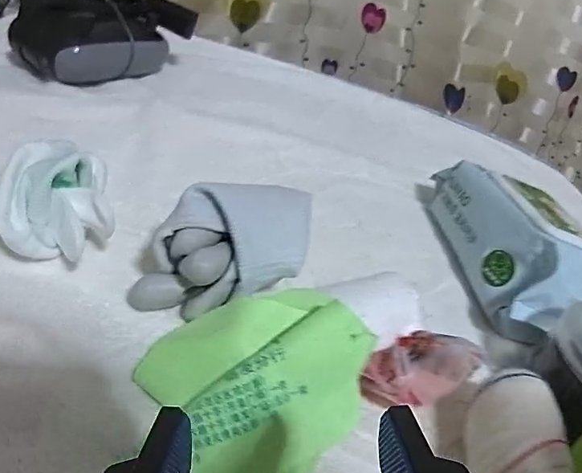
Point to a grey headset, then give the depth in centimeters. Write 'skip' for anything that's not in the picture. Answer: 86,45, 36 cm
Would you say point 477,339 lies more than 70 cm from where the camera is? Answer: no
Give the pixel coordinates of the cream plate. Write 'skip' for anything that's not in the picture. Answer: skip
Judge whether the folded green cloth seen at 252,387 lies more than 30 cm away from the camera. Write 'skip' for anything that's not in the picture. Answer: no
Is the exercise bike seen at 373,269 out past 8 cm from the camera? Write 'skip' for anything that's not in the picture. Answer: skip
